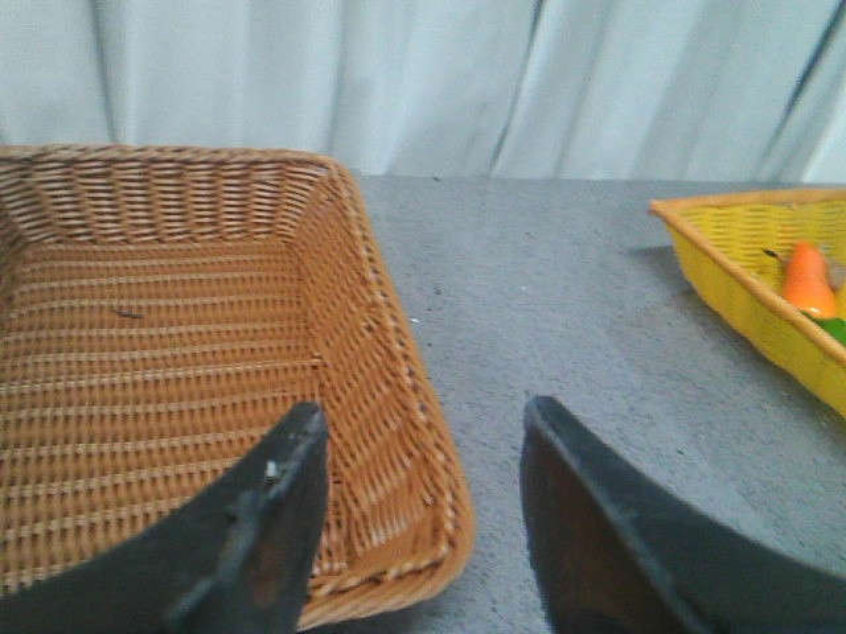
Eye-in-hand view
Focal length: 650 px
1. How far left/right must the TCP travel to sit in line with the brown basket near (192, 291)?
Probably 14.0 centimeters left.
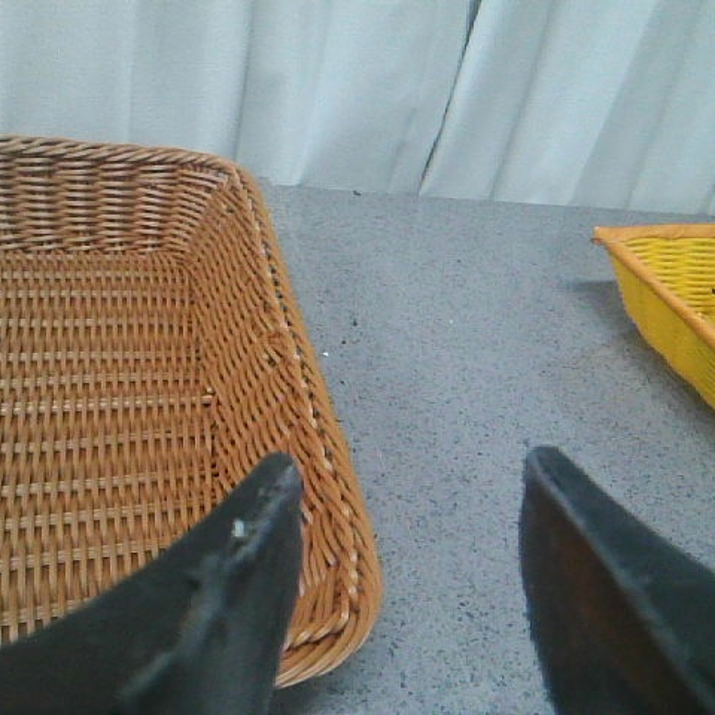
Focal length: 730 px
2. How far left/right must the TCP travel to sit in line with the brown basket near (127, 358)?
Probably 14.0 centimeters left.
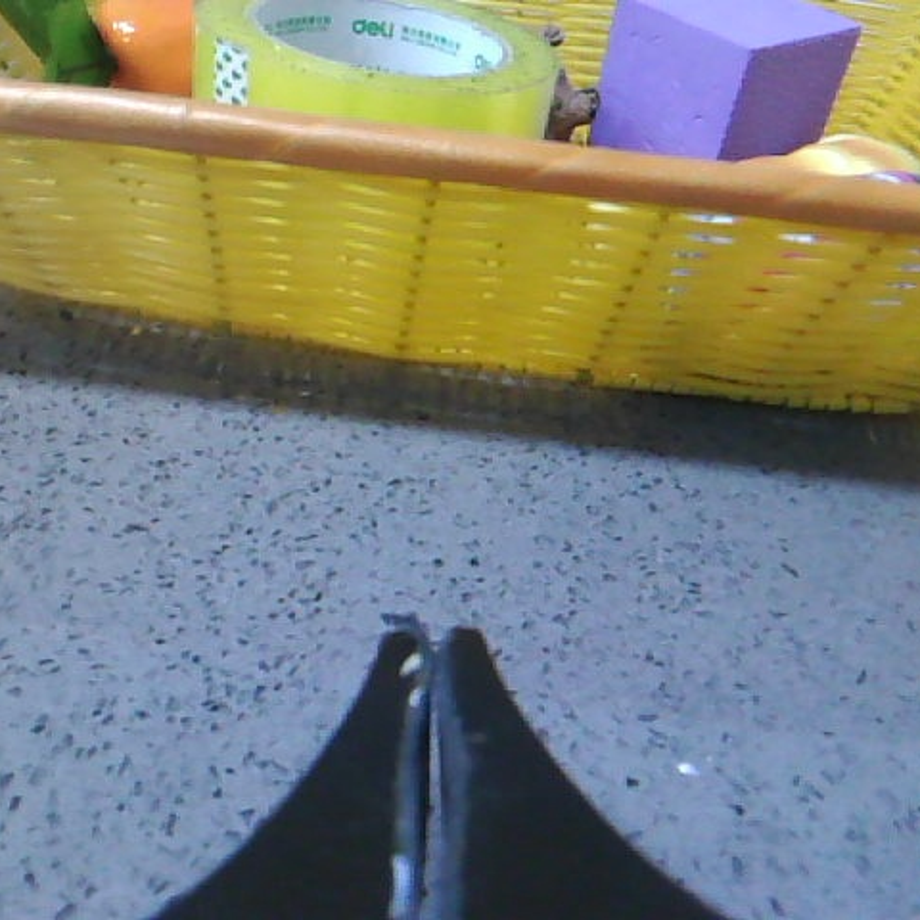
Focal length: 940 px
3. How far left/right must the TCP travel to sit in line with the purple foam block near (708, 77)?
Probably 9.4 centimeters right.
